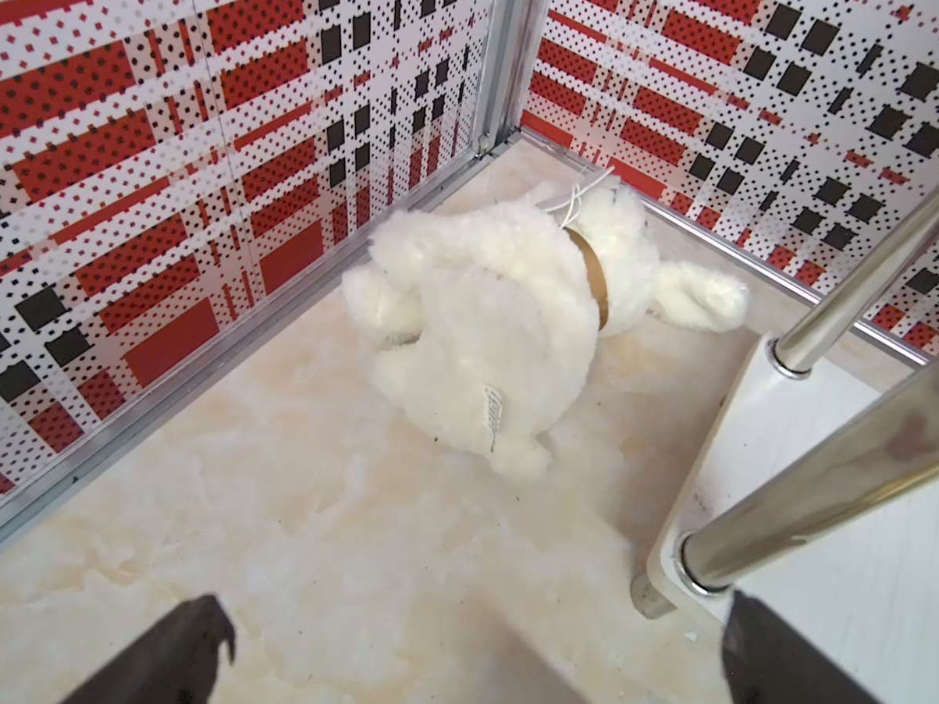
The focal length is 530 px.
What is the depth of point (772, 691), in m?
0.08
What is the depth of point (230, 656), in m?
0.27
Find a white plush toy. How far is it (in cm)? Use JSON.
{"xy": [491, 293], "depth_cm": 27.8}
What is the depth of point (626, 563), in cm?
32.5
